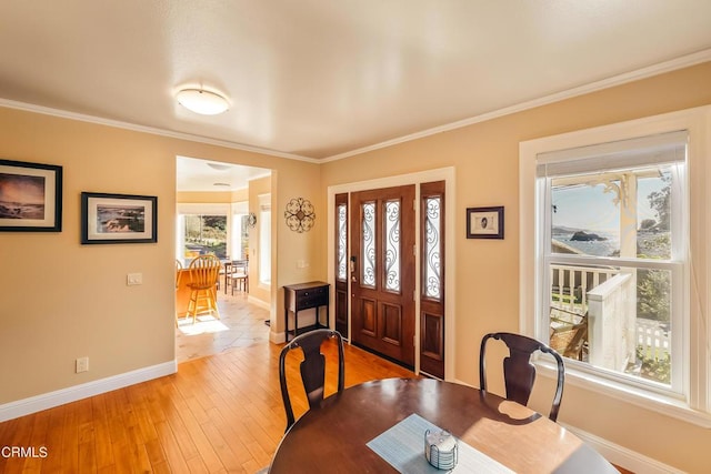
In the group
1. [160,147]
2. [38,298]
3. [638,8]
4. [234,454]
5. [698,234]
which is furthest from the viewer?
[160,147]

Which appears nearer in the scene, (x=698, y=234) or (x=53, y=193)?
(x=698, y=234)

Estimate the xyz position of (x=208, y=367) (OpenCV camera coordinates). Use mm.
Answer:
(-1671, 1488, 3463)

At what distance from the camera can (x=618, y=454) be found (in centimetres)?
203

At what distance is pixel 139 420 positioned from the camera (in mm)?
2498

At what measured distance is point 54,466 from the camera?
2.00 meters

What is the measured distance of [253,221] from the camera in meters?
6.31

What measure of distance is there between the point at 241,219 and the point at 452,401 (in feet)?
24.5

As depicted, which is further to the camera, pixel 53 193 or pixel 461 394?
pixel 53 193

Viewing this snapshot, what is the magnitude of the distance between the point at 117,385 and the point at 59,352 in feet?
1.94

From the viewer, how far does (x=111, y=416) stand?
2549 millimetres

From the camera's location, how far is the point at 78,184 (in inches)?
110

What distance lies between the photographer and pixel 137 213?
310 centimetres

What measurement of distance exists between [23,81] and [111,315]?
2.04 metres

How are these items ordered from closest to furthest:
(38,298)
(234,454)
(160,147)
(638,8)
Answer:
1. (638,8)
2. (234,454)
3. (38,298)
4. (160,147)

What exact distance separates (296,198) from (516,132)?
288 centimetres

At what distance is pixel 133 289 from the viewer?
3102mm

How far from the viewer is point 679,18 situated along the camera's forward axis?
58.9 inches

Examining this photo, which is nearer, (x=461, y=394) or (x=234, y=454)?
(x=461, y=394)

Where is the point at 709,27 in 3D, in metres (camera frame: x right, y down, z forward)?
(1.82, -1.08, 1.56)

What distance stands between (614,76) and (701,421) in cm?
218

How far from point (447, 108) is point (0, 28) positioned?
2.84 m

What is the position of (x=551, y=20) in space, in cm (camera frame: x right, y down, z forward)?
(98, -108, 152)
